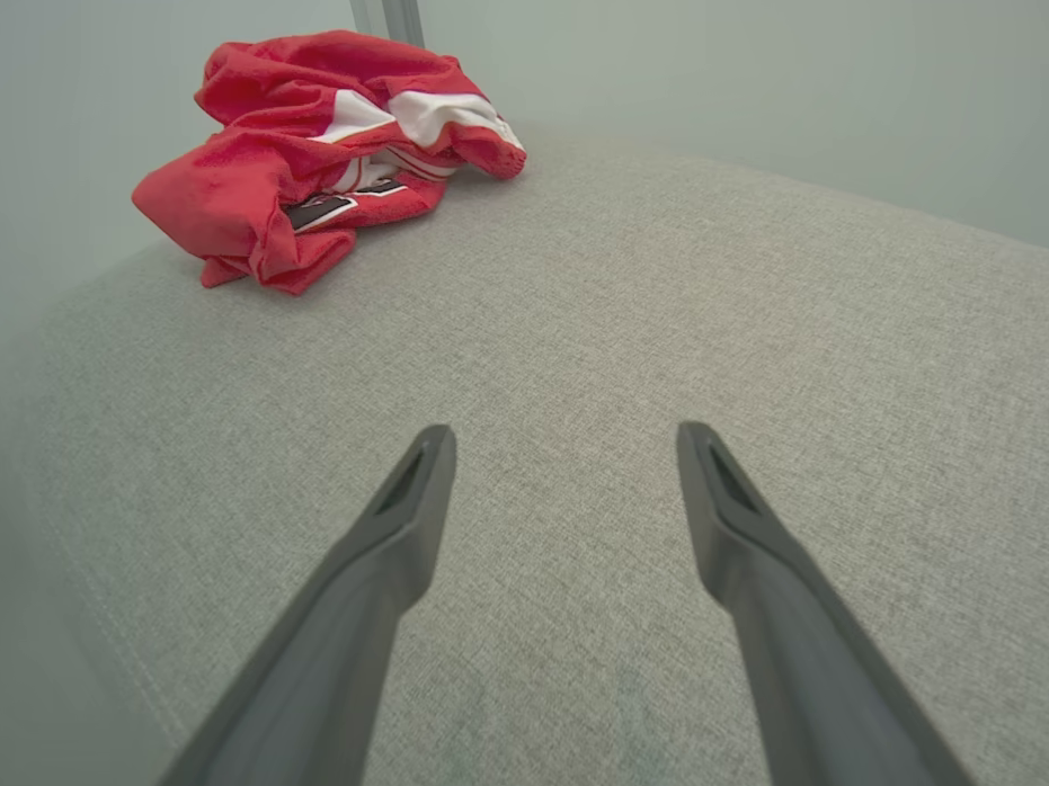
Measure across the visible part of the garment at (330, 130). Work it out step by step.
True size ~ 20.5 cm
Edges: (158, 225), (456, 62)
Size in pixels = sqrt((456 - 158)**2 + (225 - 62)**2) = 340 px
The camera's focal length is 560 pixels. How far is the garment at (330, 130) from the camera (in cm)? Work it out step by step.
Depth = focal length * true size / size in pixels = 560 * 20.5 / 340 = 33.8 cm
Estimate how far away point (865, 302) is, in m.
0.28
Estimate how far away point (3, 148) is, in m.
0.55
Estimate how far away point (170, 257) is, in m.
0.39
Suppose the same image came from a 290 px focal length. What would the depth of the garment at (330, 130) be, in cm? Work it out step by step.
Depth = focal length * true size / size in pixels = 290 * 20.5 / 340 = 17.5 cm
